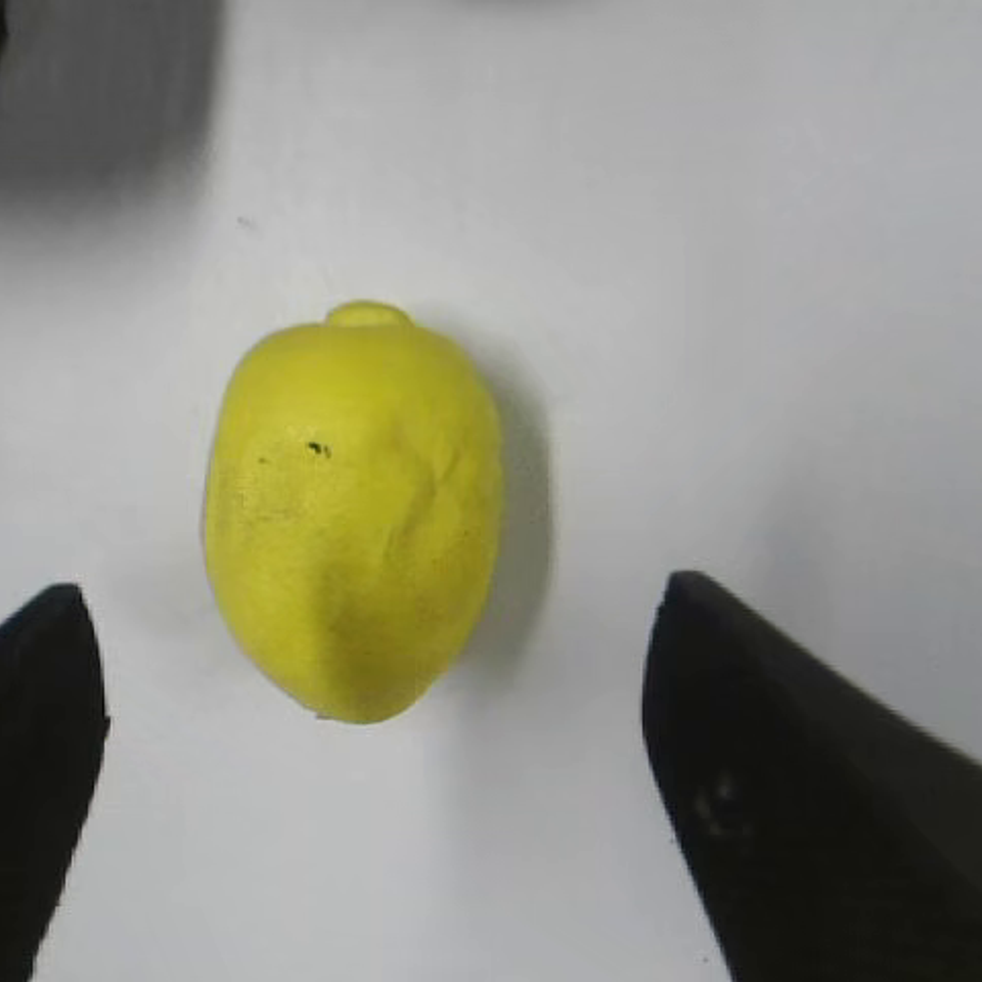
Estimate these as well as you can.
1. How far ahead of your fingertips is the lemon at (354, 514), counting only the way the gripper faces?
2.0 in.
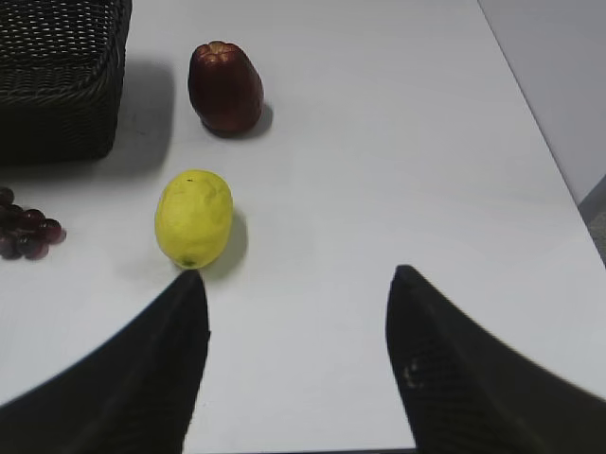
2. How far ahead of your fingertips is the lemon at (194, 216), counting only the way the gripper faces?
7.1 in.
